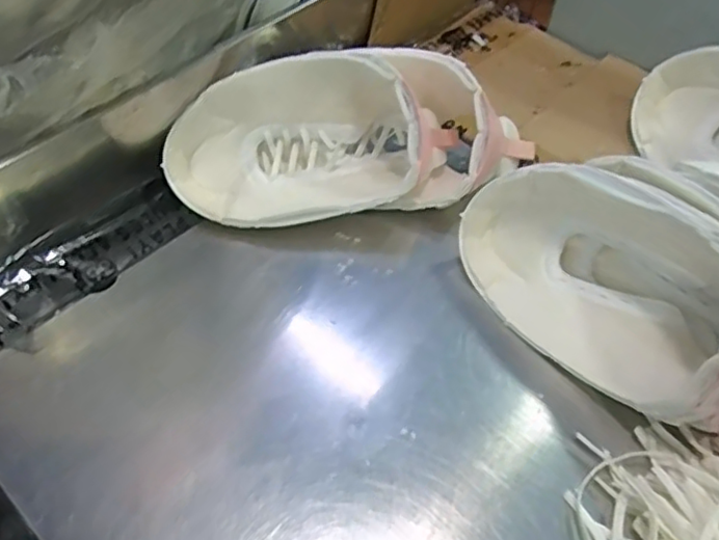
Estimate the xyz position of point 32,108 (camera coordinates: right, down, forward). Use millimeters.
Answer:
(-226, -112, 447)

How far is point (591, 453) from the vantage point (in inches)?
17.35

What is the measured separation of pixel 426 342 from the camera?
19.58 inches

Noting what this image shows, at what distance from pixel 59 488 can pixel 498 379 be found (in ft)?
1.017

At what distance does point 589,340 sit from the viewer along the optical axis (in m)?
0.485

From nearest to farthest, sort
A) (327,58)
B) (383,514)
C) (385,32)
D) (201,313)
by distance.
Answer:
(383,514)
(201,313)
(327,58)
(385,32)

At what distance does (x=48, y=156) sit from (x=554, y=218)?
0.384 meters

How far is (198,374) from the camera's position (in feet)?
1.577

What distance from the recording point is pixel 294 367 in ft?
1.574

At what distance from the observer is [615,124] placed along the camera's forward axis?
0.653 meters

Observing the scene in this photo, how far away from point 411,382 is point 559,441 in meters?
0.110

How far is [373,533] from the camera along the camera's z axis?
0.411 meters

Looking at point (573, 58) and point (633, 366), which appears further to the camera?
point (573, 58)

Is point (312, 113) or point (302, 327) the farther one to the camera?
point (312, 113)

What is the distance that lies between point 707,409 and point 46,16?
49.6 cm

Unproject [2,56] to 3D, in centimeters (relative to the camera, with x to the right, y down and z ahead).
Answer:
(-23.3, -13.9, 42.2)

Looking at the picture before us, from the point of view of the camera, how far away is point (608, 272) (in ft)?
1.709

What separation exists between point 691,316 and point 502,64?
370 mm

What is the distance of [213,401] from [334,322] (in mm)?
108

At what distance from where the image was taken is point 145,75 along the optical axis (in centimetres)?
50.6

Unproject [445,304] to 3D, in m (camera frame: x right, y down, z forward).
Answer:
(0.069, 0.028, 0.518)

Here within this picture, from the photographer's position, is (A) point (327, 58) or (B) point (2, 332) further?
(A) point (327, 58)

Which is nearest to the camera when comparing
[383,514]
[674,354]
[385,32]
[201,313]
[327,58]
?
[383,514]
